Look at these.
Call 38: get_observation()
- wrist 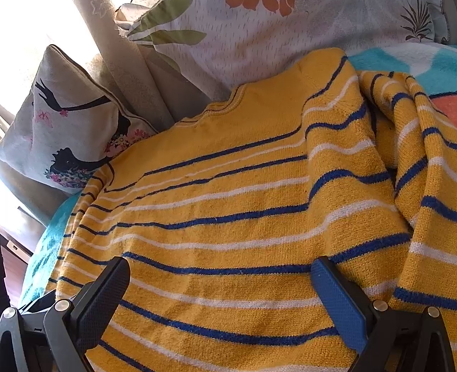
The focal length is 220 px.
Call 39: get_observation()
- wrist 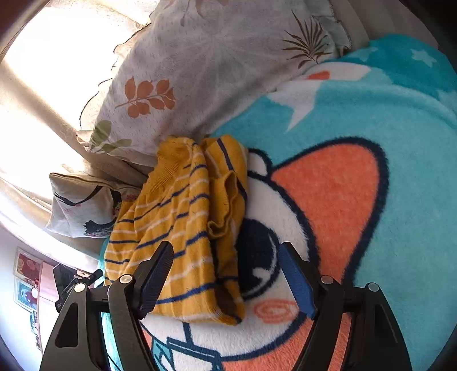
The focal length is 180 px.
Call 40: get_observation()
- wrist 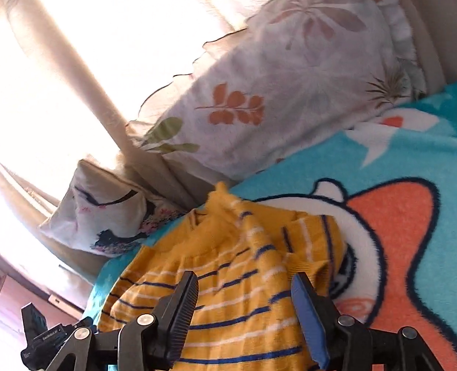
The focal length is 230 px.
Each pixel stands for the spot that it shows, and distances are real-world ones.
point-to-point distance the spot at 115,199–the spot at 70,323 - 1.712 m
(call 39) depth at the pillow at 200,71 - 0.177 m
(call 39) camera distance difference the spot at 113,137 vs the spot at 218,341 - 0.123 m
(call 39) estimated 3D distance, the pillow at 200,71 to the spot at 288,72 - 0.124 m
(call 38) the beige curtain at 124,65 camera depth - 0.295 m
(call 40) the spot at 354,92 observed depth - 0.266 m
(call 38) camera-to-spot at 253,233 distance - 0.139 m
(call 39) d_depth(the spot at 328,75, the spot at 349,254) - 0.052 m
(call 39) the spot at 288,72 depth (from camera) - 0.193 m
